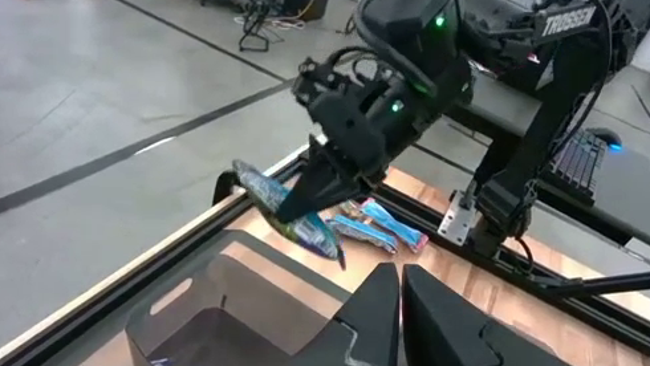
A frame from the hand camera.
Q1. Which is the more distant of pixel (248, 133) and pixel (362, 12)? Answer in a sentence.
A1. Pixel (248, 133) is further away.

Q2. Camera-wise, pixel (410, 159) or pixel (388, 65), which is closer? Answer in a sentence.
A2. It looks like pixel (388, 65) is nearer.

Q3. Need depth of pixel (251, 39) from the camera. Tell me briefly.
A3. Roughly 3.88 metres from the viewpoint.

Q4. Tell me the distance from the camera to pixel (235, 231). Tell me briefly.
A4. 0.65 metres.

